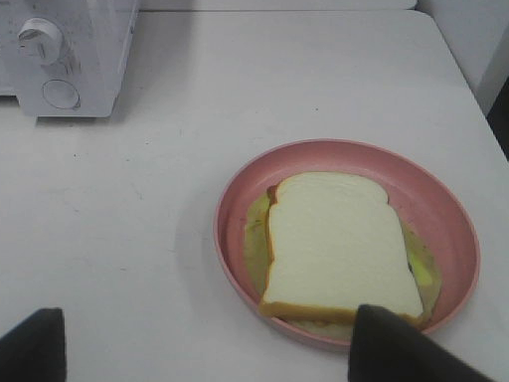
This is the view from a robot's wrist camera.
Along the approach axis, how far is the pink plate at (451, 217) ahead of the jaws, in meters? roughly 0.282 m
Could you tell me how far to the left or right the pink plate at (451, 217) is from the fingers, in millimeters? right: 209 mm
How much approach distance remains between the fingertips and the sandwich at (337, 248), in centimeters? roughly 23.0 cm
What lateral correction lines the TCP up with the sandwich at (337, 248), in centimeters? right: 10.0 cm
